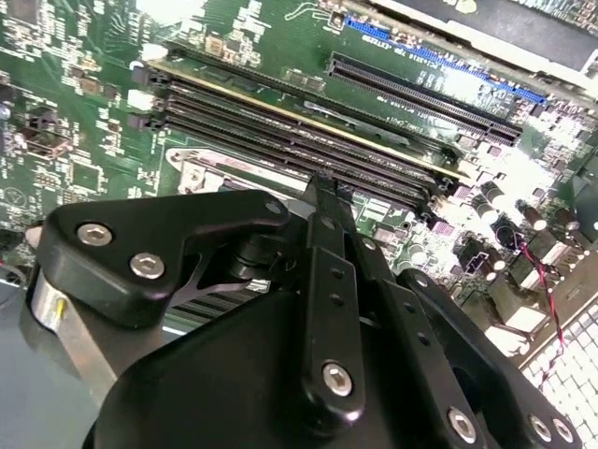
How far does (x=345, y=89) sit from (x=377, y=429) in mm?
139

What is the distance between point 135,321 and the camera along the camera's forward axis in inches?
2.75

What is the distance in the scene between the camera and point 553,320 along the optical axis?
190 millimetres

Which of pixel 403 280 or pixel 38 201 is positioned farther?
pixel 38 201

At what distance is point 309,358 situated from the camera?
0.06 meters

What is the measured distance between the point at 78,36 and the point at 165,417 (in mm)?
174

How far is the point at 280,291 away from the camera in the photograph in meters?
0.09

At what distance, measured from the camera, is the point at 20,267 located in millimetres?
235

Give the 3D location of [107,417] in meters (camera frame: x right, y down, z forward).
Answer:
(-0.026, 0.027, 0.051)

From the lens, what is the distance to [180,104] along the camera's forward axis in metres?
0.17

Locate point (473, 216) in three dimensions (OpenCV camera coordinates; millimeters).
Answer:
(93, -3, 195)

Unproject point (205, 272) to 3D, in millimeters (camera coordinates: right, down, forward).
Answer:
(-25, 14, 102)

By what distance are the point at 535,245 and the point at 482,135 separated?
75 millimetres

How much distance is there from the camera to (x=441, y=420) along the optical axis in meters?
0.06

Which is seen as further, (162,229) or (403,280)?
(403,280)

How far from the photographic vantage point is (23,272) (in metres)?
0.23

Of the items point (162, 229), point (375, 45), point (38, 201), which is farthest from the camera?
point (38, 201)

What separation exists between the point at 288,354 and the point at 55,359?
0.166 feet

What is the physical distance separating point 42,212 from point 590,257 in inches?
11.61

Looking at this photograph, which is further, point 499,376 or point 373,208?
point 373,208

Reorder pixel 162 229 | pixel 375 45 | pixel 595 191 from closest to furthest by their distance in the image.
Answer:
pixel 162 229 < pixel 375 45 < pixel 595 191

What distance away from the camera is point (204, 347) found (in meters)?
0.07

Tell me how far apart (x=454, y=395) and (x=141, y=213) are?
75 millimetres
